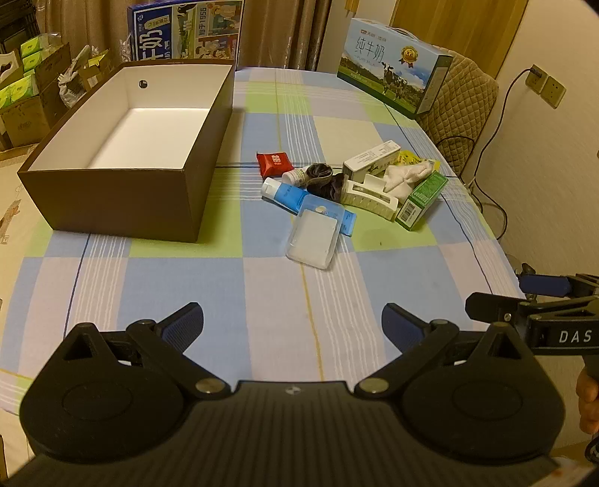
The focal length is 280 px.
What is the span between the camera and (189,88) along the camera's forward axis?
18.85 inches

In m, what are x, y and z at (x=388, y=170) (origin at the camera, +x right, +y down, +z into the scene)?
(0.154, -0.108, 0.424)

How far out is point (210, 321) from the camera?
27.7 cm

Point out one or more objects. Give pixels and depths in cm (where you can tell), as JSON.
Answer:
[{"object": "white carton", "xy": [370, 157], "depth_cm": 43.2}, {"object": "white cloth", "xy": [406, 180], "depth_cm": 40.3}, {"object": "clear plastic case", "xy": [313, 235]}, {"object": "small white bottle", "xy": [294, 175], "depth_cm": 40.2}, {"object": "green carton", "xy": [423, 200], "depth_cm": 36.9}, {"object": "blue tube", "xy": [295, 197], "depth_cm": 38.4}]

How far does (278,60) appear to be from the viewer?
1.403m

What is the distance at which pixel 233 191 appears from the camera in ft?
1.309

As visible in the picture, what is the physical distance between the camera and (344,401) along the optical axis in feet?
0.179

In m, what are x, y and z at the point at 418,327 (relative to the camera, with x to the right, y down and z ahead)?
(0.048, 0.035, 0.096)

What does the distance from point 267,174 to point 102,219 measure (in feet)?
0.815

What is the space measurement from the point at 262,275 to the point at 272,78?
58.0 cm

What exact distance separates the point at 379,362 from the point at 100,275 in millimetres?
342

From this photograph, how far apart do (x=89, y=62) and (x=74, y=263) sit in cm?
111.0

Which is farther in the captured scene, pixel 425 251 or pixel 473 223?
pixel 473 223

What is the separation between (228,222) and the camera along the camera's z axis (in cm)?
36.3

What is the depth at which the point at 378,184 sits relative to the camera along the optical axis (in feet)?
1.352

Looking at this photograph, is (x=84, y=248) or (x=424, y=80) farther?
(x=424, y=80)

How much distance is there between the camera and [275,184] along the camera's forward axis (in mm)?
382

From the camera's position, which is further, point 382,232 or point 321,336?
point 382,232
